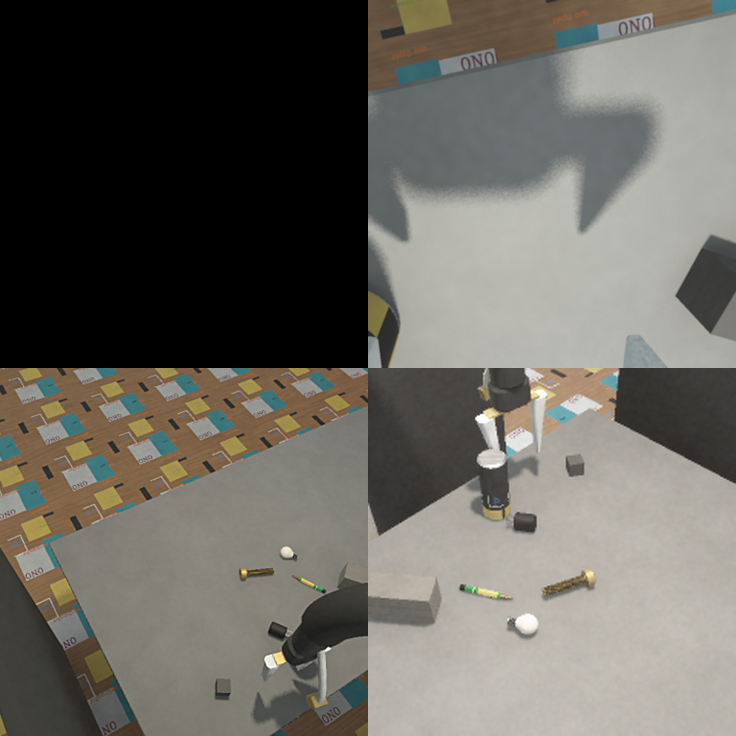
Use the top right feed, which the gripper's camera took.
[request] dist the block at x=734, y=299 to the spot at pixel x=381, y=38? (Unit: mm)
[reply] ~844mm
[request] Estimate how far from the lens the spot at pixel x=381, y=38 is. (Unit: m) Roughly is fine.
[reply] 0.76m or so.
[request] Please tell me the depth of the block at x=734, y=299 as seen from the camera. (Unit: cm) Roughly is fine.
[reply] The block at x=734, y=299 sits about 17cm away.
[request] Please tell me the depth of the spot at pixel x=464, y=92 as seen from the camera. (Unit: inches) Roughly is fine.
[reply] About 6in from the camera.
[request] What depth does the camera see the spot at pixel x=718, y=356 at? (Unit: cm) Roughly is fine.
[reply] About 23cm from the camera.
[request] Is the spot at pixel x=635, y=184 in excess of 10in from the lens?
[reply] No.
